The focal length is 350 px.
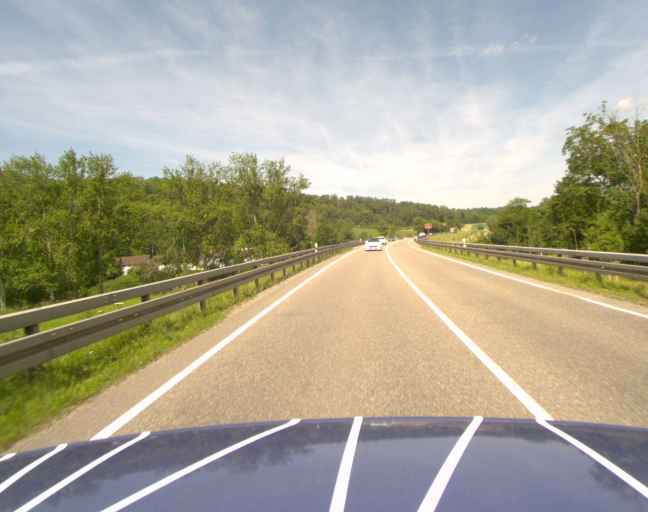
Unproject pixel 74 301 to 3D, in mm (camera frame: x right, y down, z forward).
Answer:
(-39664, 7141, 62082)

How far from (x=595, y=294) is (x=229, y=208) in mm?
54254

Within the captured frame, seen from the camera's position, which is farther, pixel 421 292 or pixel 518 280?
pixel 518 280

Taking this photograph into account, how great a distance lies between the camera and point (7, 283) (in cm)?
5861

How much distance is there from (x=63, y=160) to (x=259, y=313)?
2754 inches

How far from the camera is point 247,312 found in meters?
8.64

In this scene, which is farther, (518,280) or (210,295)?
(518,280)

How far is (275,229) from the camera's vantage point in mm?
64959

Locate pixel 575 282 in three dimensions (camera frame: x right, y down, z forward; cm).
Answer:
(760, 82, 999)

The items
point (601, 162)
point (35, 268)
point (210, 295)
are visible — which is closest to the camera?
point (210, 295)

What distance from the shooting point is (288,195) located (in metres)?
60.6

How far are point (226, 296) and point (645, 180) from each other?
140 feet

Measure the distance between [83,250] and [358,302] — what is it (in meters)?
60.6

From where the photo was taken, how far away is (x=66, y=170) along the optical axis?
59.4 m

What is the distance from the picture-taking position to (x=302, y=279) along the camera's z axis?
48.1ft

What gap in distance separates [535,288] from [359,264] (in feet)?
36.7

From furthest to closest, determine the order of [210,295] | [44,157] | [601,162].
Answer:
[44,157], [601,162], [210,295]

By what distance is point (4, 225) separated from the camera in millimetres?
57343

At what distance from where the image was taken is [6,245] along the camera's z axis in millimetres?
64778

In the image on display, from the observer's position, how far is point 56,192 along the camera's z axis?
5939cm

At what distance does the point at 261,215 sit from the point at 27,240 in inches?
1382

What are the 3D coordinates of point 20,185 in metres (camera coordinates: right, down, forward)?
(-46.63, -11.15, 59.93)

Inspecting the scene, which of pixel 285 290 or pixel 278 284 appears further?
pixel 278 284
